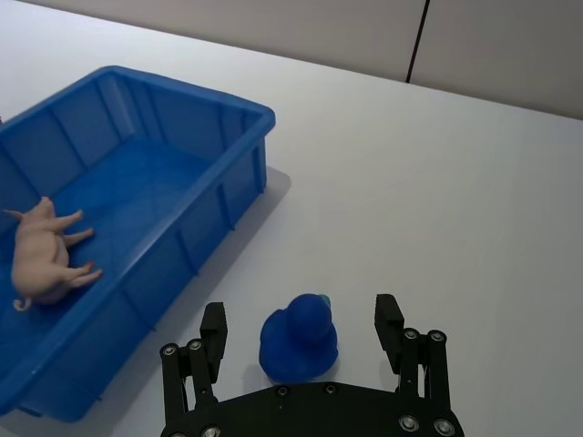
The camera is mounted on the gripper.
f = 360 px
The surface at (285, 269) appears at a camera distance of 26 cm.
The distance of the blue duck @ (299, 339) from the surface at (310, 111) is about 28 cm.
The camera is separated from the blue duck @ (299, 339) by 19 cm.
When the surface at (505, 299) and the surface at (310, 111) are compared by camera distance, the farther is the surface at (310, 111).
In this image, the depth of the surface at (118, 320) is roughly 20 cm.
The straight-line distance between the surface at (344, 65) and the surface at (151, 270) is 38 cm.
